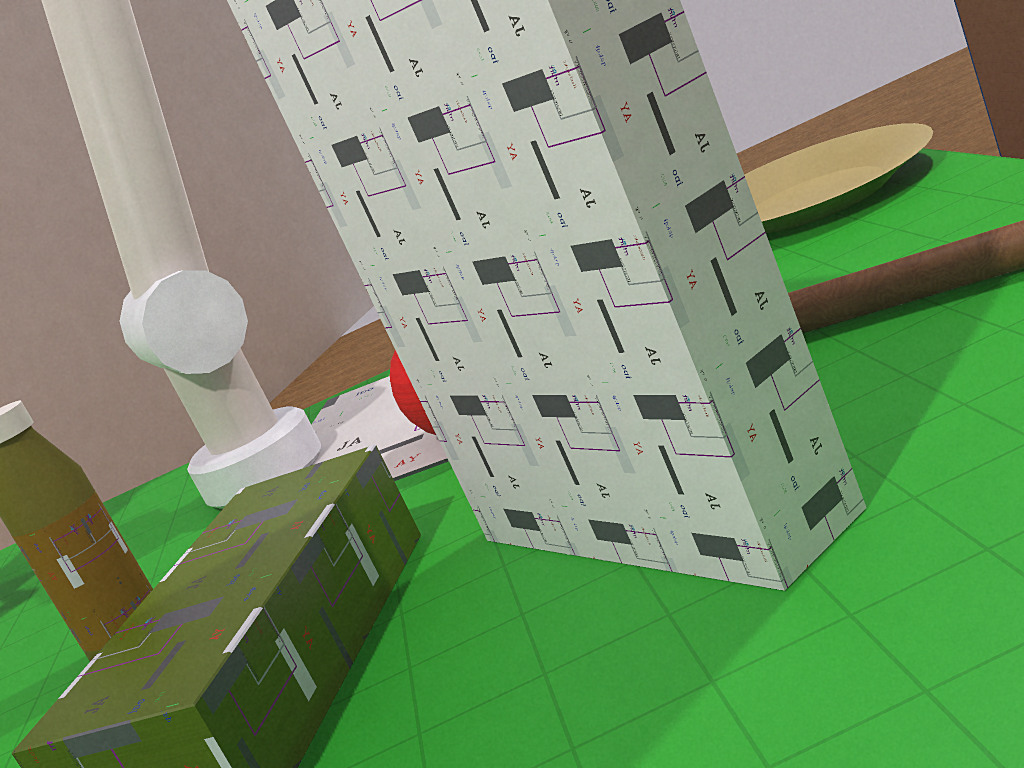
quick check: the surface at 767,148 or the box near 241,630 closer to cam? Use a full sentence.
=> Between the surface at 767,148 and the box near 241,630, the one more in the foreground is the box near 241,630.
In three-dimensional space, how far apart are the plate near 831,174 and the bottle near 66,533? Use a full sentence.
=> In the real scene, the plate near 831,174 and the bottle near 66,533 are separated by 66.3 cm, point to point.
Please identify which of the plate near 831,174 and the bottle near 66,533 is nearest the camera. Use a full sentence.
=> Of the plate near 831,174 and the bottle near 66,533, the one in front from the camera's view is the bottle.
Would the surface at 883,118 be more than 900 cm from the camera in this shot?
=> no
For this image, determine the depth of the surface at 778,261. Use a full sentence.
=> The range from the camera to the surface at 778,261 is 83.1 cm.
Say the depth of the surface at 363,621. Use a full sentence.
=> The surface at 363,621 sits 55.8 cm from the camera.
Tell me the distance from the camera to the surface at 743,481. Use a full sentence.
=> The camera's distance to the surface at 743,481 comes out to 43.2 cm.
